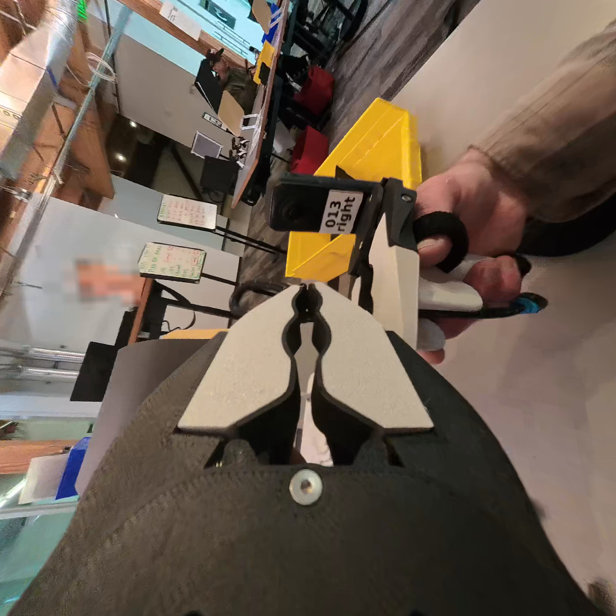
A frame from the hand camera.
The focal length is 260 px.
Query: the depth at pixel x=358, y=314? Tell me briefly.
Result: 103 millimeters.
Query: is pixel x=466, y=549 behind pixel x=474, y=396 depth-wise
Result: No
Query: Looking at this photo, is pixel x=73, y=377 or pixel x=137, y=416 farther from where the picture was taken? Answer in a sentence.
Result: The more distant is pixel x=73, y=377.
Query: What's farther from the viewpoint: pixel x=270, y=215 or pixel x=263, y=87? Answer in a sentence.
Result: It's pixel x=263, y=87.
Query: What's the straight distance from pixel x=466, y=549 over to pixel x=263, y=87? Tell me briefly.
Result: Somewhere around 3371 millimeters.
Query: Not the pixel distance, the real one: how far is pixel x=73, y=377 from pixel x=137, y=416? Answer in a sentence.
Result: It's about 4560 millimeters.
